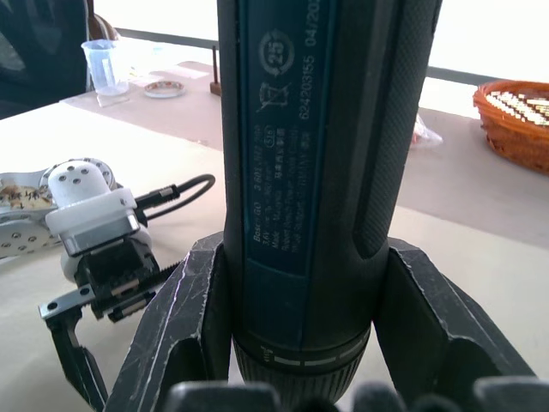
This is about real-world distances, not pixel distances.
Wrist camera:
The point at (161, 317) to the point at (130, 135), how far? 54.5 centimeters
i need the depth for the point at (130, 135) 54.3 centimeters
Tell me: the point at (377, 317) or the point at (161, 317), which is nearer the camera? The point at (161, 317)
Let me know the depth of the point at (296, 251). 6.3 centimeters
What is the depth value of the point at (250, 294)? 7.2 centimeters
In this picture, how far from the camera is the point at (427, 266)? 7.1 centimeters
How far off is the point at (391, 275) from whoever took this picture? 7.6 centimeters
What distance is there between the point at (391, 275) and the point at (427, 266)? 0.8 centimeters
